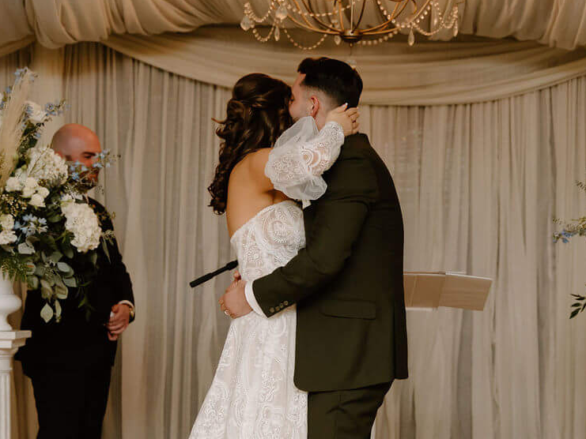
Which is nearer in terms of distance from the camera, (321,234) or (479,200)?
(321,234)

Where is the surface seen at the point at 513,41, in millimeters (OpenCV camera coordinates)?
(1284, -1037, 7495)

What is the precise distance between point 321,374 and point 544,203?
3672 millimetres

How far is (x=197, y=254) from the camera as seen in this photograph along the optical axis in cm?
760

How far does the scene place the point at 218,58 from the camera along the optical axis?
24.8ft

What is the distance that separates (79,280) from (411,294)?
145cm

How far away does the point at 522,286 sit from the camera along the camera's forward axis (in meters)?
7.41

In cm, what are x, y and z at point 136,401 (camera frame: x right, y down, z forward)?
(-88, 103, 743)

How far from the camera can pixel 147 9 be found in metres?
6.85

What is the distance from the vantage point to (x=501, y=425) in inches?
289

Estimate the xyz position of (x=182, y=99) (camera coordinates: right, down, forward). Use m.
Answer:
(-0.64, -0.71, 7.71)

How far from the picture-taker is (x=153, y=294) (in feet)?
24.9

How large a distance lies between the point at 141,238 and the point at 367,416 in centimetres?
361

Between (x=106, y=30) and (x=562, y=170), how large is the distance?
2.69 metres

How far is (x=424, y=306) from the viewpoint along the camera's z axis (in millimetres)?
5172

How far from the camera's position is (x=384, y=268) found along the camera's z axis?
422 centimetres

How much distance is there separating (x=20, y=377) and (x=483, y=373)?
2.60m

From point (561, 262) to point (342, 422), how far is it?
11.7 feet

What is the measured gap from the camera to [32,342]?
603cm
